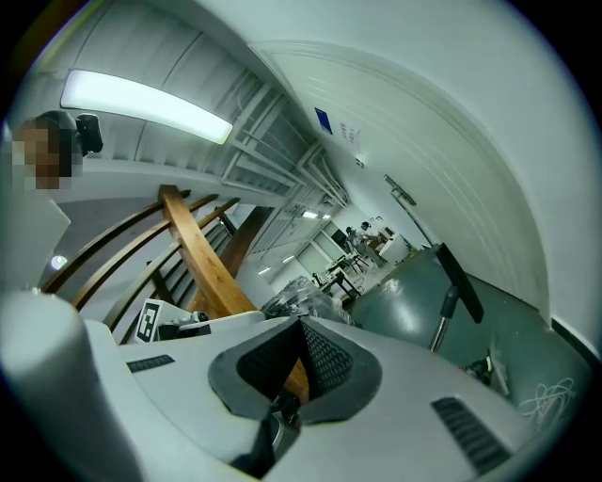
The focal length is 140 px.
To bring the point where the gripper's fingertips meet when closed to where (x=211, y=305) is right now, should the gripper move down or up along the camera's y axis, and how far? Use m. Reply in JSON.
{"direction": "down", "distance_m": 0.320}

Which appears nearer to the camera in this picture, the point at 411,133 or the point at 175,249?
the point at 411,133

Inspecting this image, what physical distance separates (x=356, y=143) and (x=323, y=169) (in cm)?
187.7

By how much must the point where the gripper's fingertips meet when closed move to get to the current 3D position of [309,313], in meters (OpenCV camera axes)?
(0.084, 0.603, 1.163)

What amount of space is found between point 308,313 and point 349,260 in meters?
3.729

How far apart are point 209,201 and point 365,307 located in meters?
2.627

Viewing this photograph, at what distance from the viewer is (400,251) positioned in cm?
283.7

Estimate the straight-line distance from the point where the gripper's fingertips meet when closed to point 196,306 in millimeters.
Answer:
894

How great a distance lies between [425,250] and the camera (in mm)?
1974

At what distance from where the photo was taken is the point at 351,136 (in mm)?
892

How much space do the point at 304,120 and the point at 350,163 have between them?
803 mm

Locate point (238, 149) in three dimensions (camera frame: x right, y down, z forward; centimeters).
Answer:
(-65.7, -98.1, 125.1)

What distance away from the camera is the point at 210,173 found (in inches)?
56.76

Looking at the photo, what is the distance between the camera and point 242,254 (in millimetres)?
1238

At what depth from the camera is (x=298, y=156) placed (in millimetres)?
2061

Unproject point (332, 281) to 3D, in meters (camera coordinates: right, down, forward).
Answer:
(0.613, 0.765, 2.757)

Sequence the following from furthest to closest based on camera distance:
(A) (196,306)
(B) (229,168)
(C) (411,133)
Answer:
(B) (229,168) > (A) (196,306) > (C) (411,133)

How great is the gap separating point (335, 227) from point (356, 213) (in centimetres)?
83.8

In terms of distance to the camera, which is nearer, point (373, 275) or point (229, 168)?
point (229, 168)

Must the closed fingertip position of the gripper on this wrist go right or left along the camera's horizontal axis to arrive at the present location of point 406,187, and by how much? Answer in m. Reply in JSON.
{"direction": "right", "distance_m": 0.791}

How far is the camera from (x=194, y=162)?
118.6cm

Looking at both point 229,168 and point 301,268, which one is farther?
point 301,268

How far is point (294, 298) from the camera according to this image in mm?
1257

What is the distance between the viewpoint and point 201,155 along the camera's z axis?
1.198 meters

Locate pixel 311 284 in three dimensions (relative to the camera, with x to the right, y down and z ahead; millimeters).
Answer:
(115, 473, 1598)

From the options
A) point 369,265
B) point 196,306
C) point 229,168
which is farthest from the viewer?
point 369,265

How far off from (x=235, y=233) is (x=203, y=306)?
0.818 meters
